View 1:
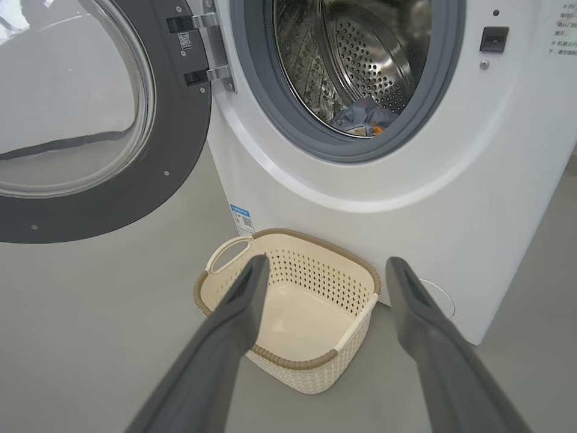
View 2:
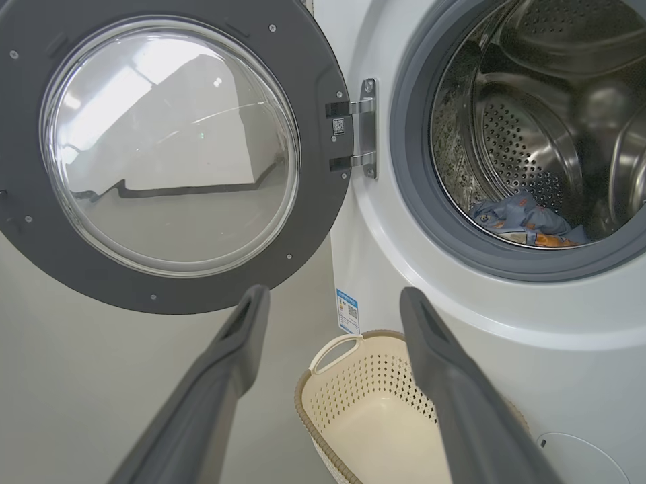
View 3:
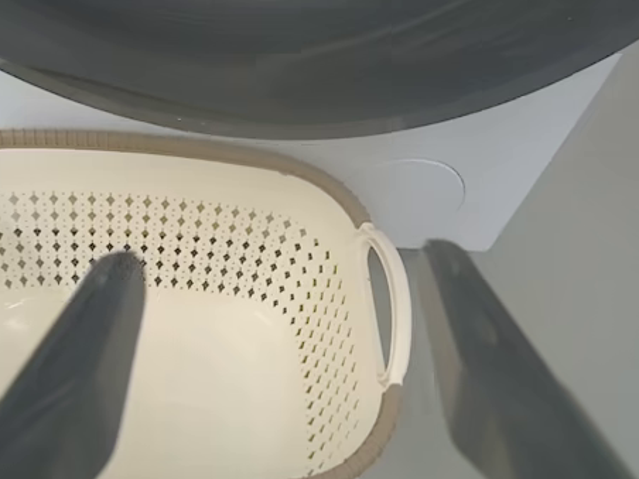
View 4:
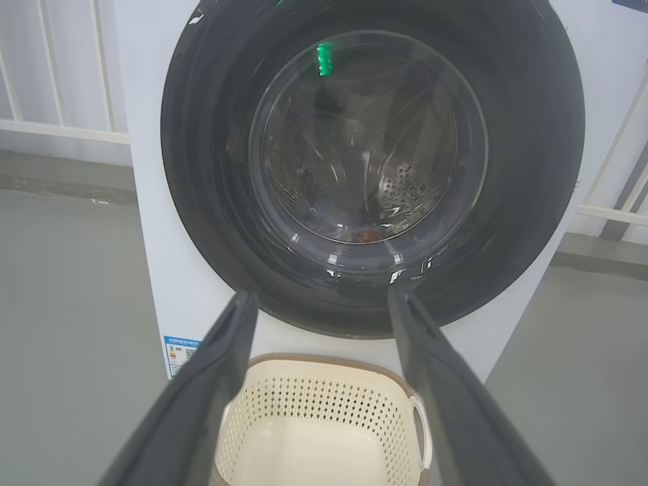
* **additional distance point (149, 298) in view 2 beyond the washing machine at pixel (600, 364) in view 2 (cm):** 12.2
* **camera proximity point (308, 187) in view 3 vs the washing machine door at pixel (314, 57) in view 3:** washing machine door at pixel (314, 57) in view 3
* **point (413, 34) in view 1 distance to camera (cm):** 56.9
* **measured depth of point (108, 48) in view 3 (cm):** 32.8
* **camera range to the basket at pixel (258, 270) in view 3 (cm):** 49.9
